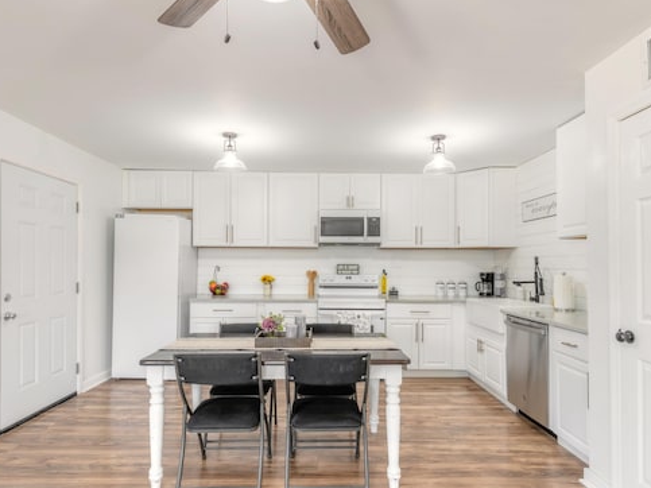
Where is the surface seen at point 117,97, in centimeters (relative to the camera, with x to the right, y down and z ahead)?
(-138, -97, 292)

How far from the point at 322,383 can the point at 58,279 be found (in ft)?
9.49

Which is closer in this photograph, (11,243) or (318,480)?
(318,480)

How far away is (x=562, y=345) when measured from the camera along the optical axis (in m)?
2.90

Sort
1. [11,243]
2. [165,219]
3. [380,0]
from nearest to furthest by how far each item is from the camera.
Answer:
[380,0]
[11,243]
[165,219]

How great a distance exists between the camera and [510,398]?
12.0ft

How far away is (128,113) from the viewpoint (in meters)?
3.23

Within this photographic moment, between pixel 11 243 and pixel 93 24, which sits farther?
pixel 11 243

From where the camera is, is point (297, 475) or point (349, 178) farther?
point (349, 178)

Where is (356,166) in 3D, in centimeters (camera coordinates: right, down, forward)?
(34, -85, 483)

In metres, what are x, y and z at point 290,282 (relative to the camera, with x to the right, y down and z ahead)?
(-0.44, 0.48, 5.39)

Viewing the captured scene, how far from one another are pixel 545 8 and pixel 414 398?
3259 mm

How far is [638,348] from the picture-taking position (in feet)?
6.86

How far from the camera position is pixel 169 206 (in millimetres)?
5073

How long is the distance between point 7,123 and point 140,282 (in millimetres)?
1919

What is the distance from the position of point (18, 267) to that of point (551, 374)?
4.06m

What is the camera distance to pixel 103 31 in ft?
6.93

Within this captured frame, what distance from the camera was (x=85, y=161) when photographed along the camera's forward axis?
169 inches

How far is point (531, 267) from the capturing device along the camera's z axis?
4.49 m

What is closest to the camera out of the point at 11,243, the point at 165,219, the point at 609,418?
the point at 609,418

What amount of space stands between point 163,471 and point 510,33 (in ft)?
10.1

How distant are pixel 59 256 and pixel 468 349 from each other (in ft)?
13.6

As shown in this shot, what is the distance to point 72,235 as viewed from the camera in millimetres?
4068
